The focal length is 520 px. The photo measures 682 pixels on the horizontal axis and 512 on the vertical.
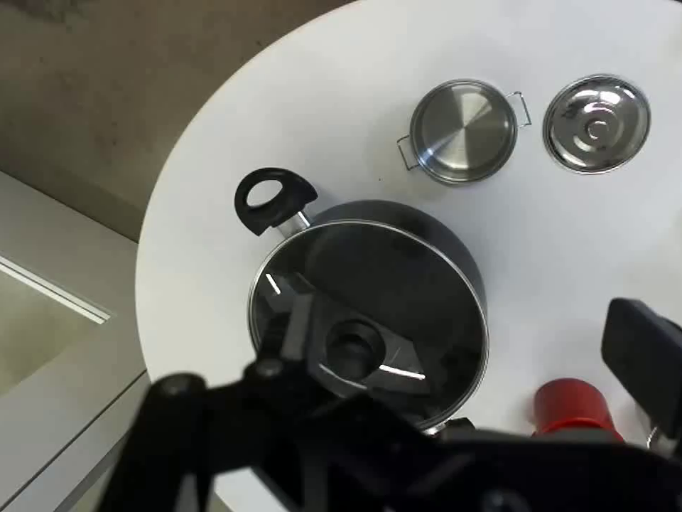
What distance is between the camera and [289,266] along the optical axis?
52.5 cm

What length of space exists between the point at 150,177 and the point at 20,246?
0.387 meters

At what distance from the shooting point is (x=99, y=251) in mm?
1511

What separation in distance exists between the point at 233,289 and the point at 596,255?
0.445 meters

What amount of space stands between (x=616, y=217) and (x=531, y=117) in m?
0.133

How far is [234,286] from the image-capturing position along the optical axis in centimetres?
69.8

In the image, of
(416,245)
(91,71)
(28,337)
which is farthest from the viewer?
(91,71)

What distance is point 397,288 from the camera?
0.505 meters

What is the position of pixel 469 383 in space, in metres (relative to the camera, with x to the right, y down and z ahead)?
(0.127, 0.127, 0.511)

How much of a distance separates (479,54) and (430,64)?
4.9 cm

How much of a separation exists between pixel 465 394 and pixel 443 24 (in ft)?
1.185

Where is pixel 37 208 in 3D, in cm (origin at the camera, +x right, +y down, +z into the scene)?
(-89.5, -14.2, 158.2)

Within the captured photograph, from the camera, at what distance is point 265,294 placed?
53.7 centimetres

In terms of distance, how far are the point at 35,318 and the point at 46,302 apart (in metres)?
0.060

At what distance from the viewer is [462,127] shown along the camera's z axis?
0.524m

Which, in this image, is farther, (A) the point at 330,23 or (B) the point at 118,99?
(B) the point at 118,99

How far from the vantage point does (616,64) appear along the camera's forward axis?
1.549ft

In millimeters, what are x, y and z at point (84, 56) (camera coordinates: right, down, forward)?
(-726, -565, 1514)

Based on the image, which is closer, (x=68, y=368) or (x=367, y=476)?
(x=367, y=476)

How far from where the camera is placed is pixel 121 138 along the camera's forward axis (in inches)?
61.79

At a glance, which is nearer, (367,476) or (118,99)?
(367,476)

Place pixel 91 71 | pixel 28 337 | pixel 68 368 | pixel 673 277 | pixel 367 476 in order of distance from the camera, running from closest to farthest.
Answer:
pixel 367 476 < pixel 673 277 < pixel 68 368 < pixel 28 337 < pixel 91 71

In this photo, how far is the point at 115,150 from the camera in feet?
5.207
